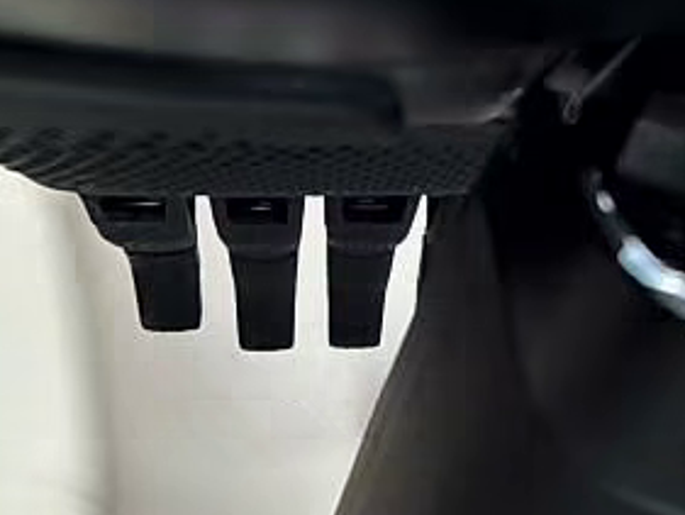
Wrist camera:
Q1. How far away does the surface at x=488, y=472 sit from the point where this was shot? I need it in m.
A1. Maybe 0.07 m.

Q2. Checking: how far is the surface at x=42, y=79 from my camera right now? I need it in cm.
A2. Its depth is about 6 cm.

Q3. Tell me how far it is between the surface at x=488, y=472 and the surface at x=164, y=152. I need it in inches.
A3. About 2 in, straight-line.

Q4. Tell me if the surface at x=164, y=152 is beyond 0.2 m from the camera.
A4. No

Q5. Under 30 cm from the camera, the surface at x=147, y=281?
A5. Yes

